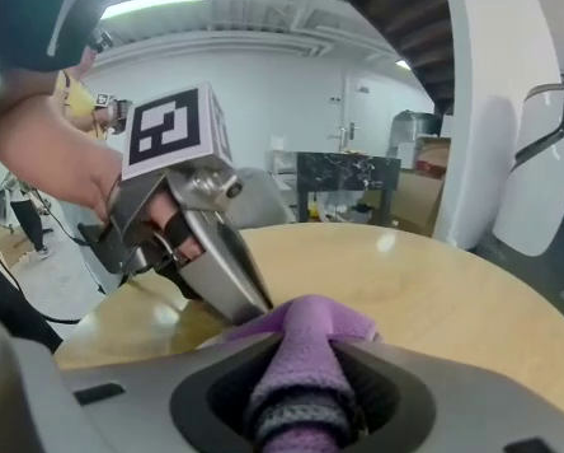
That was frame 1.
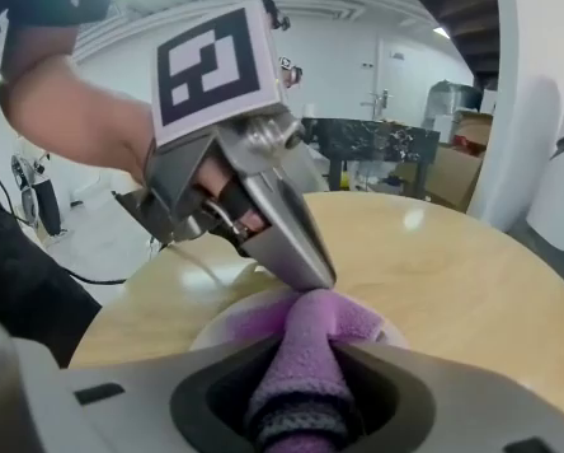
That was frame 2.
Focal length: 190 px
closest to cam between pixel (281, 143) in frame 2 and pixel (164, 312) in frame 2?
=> pixel (281, 143) in frame 2
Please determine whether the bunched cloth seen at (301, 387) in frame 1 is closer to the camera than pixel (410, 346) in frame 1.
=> yes
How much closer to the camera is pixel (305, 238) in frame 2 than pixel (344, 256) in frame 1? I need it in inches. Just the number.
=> 5.0
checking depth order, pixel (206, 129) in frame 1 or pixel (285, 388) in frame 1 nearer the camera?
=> pixel (285, 388) in frame 1
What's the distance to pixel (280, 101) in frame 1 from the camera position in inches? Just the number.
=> 109.1
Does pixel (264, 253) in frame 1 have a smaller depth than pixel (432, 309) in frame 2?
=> no
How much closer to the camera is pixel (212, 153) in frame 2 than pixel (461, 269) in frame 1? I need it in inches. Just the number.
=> 4.3
